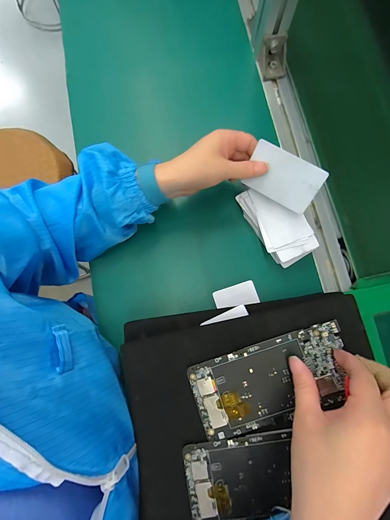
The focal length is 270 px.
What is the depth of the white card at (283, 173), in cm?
31.4
